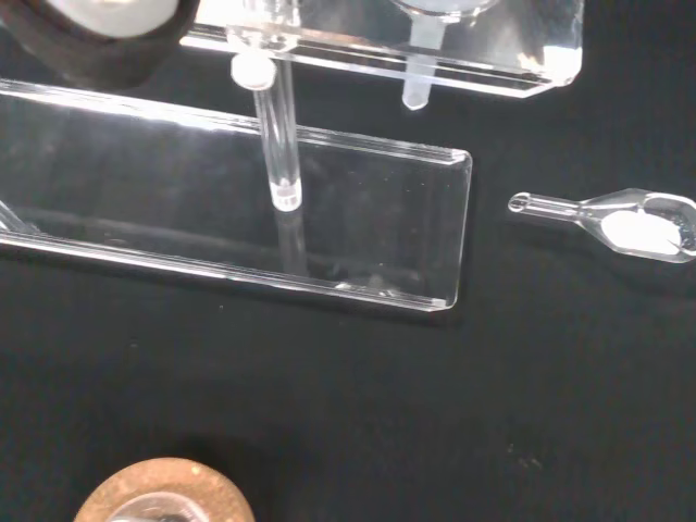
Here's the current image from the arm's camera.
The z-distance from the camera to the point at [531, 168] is 38.4 cm.
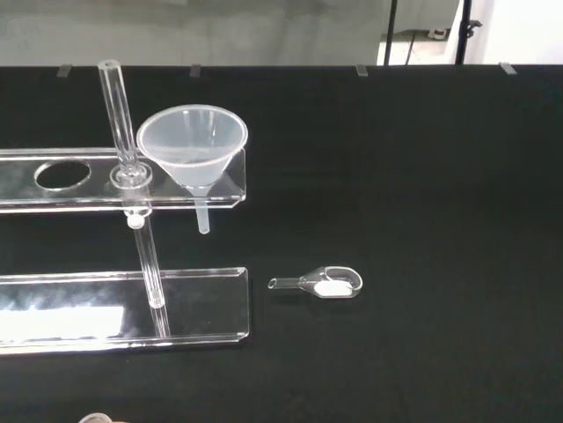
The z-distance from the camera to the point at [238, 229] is 68.2 cm.
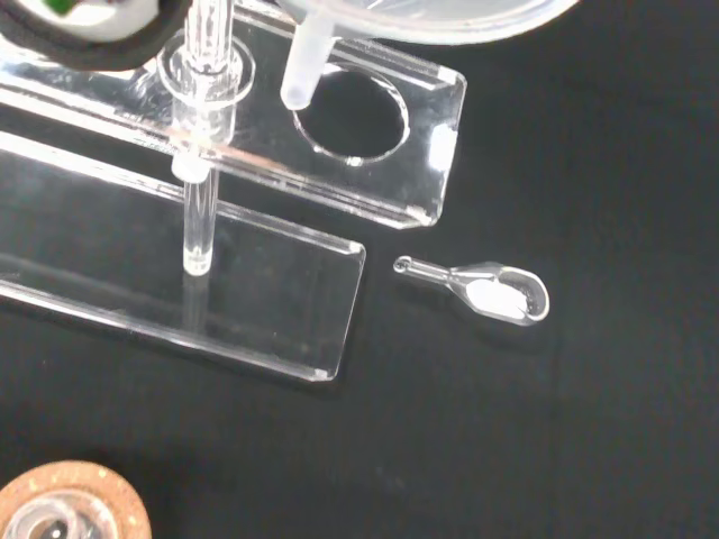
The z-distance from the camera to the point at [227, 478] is 37.6 cm.
